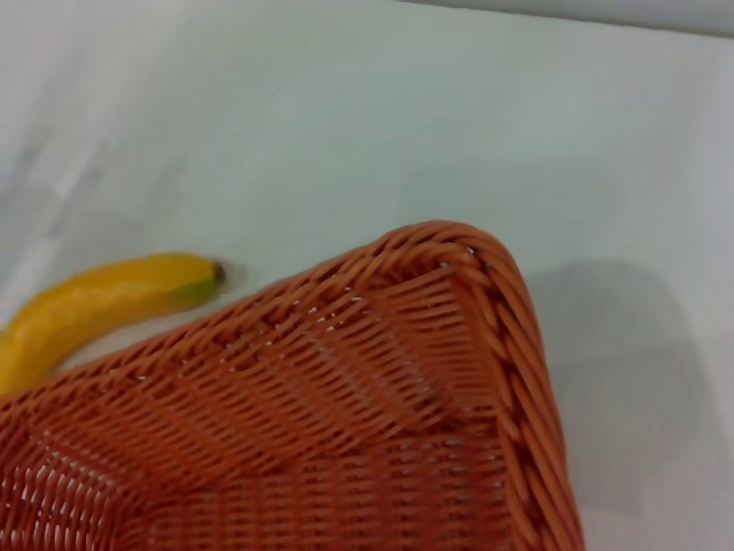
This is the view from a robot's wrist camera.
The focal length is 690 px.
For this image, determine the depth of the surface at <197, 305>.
41.4 cm
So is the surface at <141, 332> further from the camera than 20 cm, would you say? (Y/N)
Y
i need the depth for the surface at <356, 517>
31.4 cm
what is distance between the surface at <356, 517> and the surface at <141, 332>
18.9 cm
